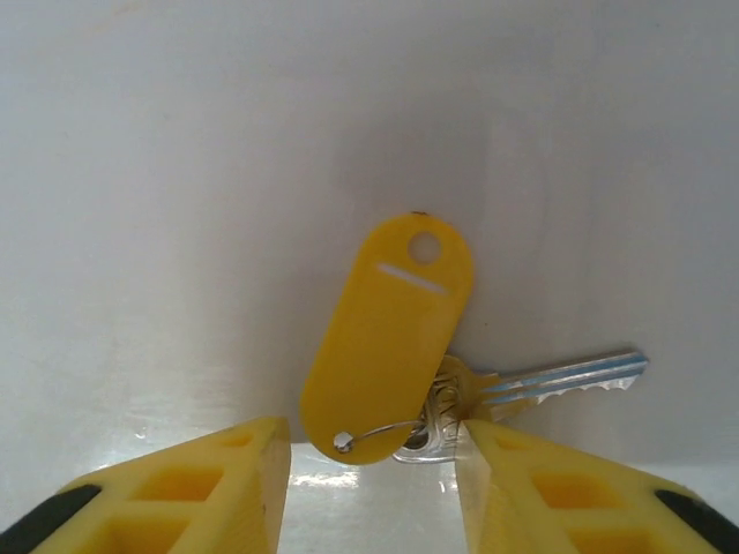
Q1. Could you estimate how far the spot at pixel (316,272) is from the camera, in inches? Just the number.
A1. 3.4

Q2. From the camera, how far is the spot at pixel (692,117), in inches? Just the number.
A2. 3.0

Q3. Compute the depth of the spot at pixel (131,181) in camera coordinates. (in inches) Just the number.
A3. 3.4

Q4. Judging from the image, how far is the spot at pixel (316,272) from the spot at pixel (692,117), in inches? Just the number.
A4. 2.8

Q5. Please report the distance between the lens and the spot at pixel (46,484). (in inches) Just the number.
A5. 4.1

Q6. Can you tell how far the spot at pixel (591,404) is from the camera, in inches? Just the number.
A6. 3.5

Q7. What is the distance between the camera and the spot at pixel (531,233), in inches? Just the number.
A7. 3.2

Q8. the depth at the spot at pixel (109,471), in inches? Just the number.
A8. 2.7

